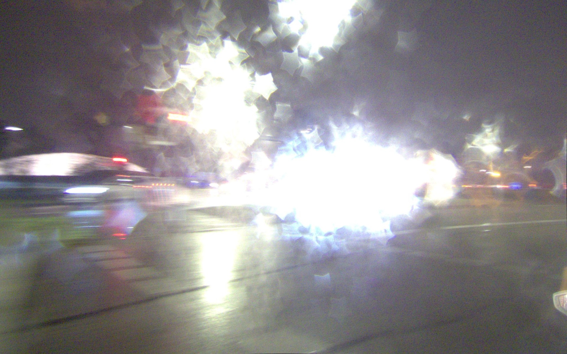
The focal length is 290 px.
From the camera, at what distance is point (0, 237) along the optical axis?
5.91 meters

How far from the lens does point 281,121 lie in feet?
41.6

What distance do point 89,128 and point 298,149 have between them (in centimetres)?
4823

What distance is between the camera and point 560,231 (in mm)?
7884

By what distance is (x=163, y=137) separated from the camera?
7.91m

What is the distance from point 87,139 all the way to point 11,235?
7148cm

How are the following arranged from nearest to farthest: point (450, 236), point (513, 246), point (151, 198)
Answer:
point (513, 246), point (450, 236), point (151, 198)

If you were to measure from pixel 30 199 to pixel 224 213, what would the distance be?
16.5m

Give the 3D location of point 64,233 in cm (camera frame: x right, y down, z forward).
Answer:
(-498, 117, 656)

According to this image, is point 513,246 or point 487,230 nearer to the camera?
point 513,246

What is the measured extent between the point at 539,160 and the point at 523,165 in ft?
3.57

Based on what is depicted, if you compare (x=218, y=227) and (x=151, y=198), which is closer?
(x=218, y=227)

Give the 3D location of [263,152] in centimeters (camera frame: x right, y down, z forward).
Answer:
(-94, -113, 1258)

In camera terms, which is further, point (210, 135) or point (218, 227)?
point (210, 135)

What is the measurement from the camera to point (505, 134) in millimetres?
24486

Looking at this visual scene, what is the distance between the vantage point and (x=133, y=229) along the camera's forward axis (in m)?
7.62

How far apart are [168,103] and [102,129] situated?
70409 millimetres

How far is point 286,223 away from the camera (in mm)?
8858

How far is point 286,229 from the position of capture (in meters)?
7.60

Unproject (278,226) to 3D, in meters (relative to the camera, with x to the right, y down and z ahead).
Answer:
(-0.22, 1.27, 8.22)

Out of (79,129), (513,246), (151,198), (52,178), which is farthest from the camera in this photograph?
(79,129)

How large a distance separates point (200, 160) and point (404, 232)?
211ft

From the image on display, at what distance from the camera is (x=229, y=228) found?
7.82 metres
